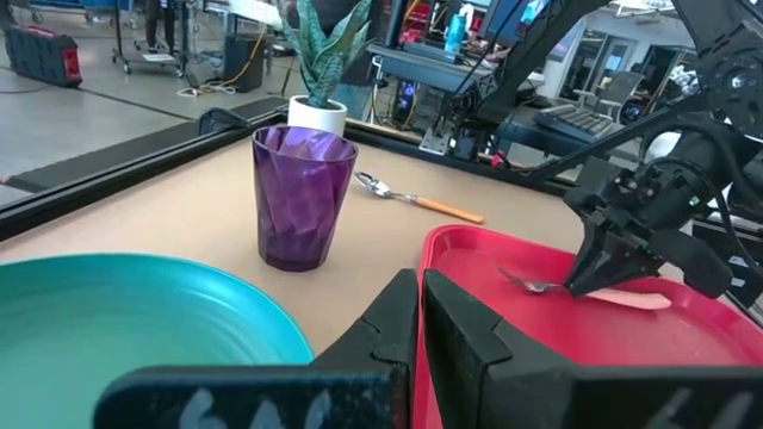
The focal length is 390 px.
Operator: I want a half-size crop that includes the part of the plate seen at (107, 315). Which half do I discard, left or right?
Robot: right
Operator: As the camera sees it, are both 'the gripper isn't right of the cup' and 'the cup isn't left of the gripper' true?
Robot: no
Operator: Of the two upright gridlines in a rule-of-thirds overlay, which one, right or left, is more distant from the plate seen at (107, 315)?
Robot: right
